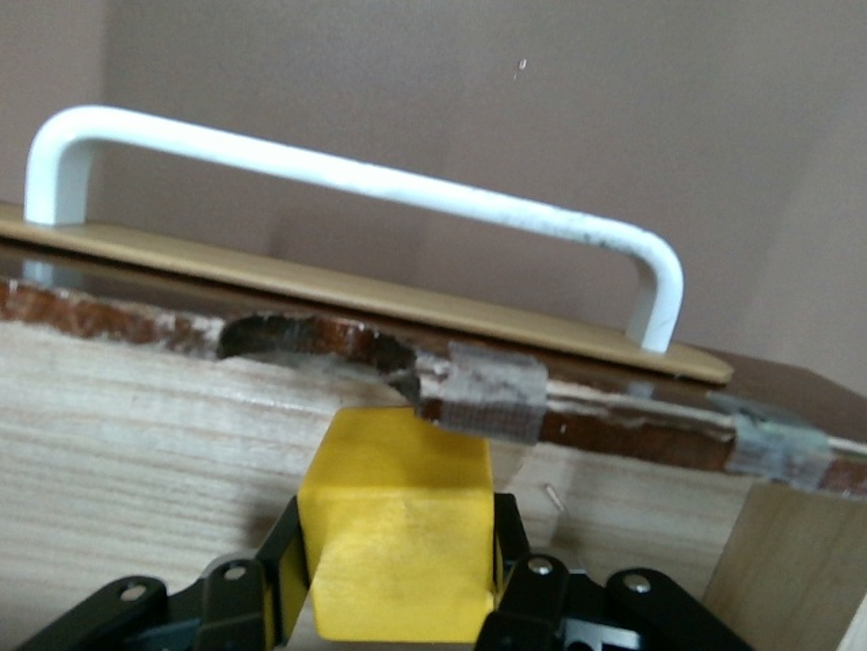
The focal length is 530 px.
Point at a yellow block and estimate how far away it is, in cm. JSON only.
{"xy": [396, 495], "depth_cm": 12.7}
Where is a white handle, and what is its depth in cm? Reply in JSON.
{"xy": [68, 139], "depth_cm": 12.2}
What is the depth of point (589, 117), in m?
0.260
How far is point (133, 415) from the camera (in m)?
0.175
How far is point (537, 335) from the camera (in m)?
0.128
